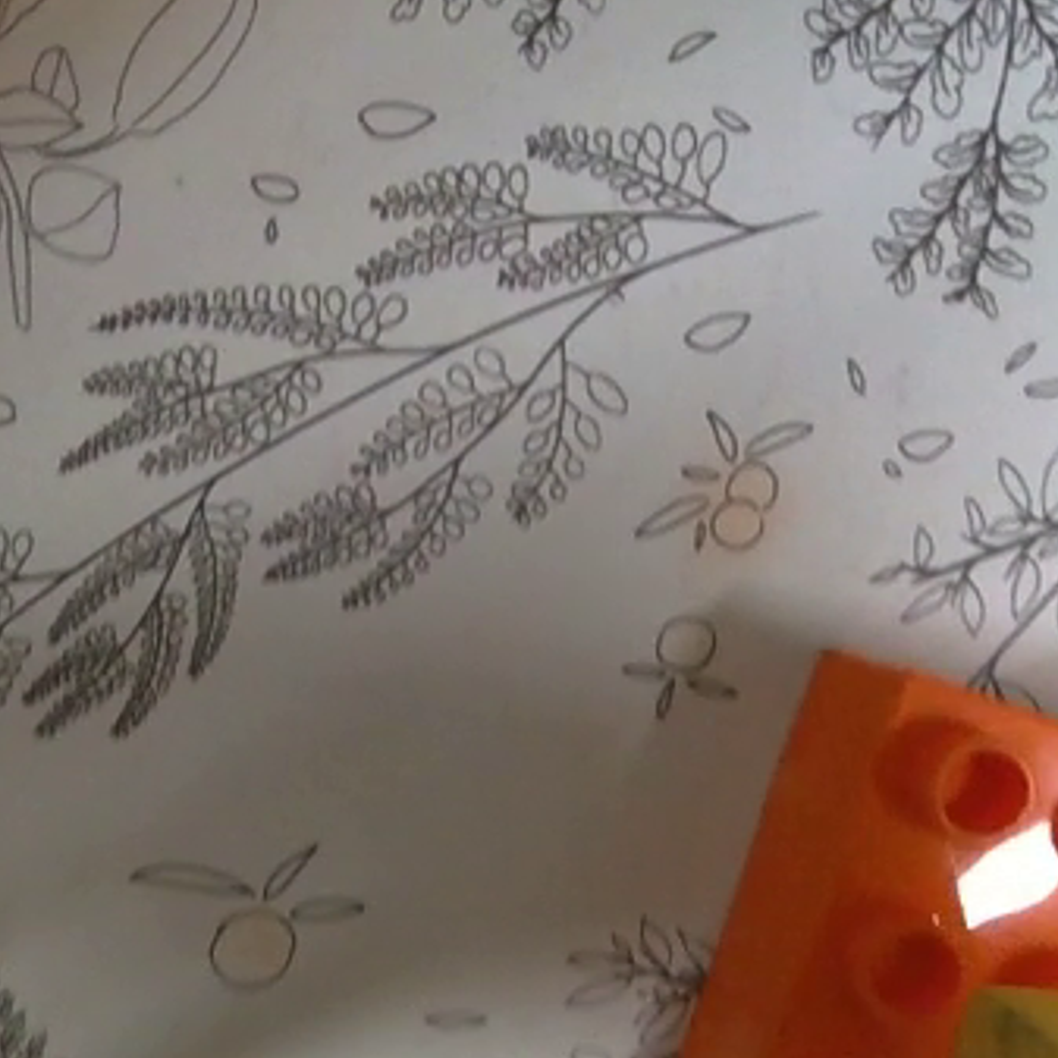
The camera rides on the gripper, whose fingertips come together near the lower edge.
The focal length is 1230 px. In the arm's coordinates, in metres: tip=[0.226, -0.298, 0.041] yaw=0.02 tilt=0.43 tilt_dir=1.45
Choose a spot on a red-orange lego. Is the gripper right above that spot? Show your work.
Red-orange lego: at (955, 842)
Going straight down, the gripper lands at: (428, 939)
Gap right in the image ≈ 0.043 m
Gap up in the image ≈ 0.014 m
Image right, in the arm's axes = (cos(yaw), sin(yaw)) = (cos(0.02), sin(0.02)) = (1.000, 0.020)
Image up, in the arm's axes = (-sin(yaw), cos(yaw)) = (-0.020, 1.000)
Move = gap right × image right + gap up × image up = 0.043 × (1.000, 0.020) + 0.014 × (-0.020, 1.000) = (0.043, 0.015) m
New position = tip + move = (0.226, -0.298) + (0.043, 0.015) = (0.269, -0.283) m
Distance to move = √(0.043² + 0.015²) = 0.046 m
Lined up (within 0.02 m)? 0.046 ≥ 0.02, so no
